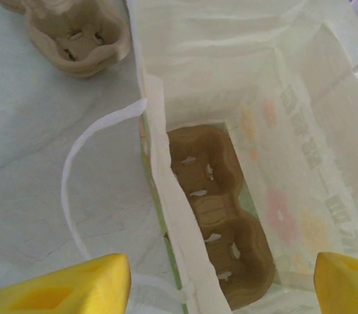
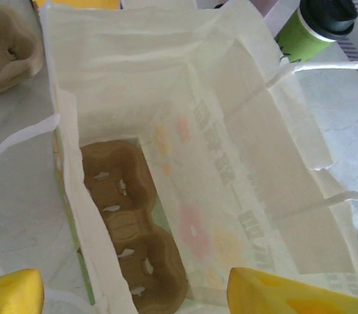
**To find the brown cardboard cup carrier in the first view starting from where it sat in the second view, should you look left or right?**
right

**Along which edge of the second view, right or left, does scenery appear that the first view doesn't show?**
right

